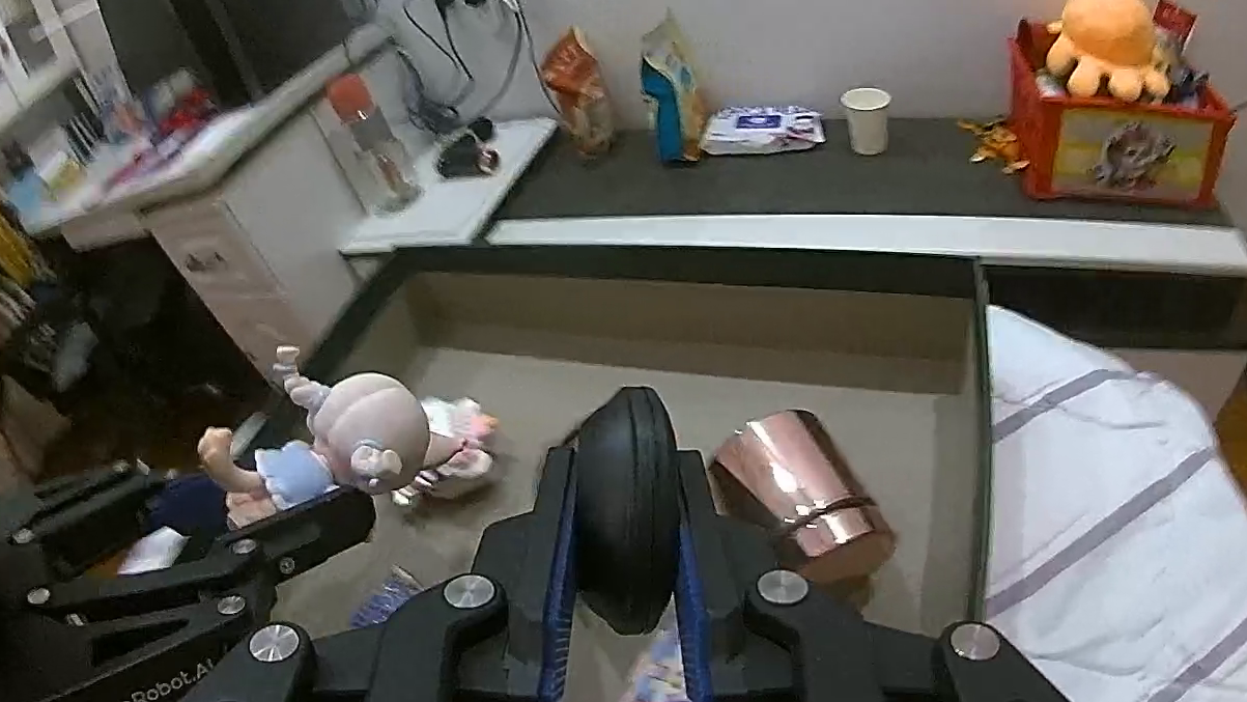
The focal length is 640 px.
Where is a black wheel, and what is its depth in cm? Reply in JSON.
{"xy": [628, 513], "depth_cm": 9.8}
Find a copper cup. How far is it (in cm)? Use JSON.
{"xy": [802, 502], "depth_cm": 16.9}
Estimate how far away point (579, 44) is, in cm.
103.9
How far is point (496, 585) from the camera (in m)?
0.08
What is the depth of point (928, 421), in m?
0.23
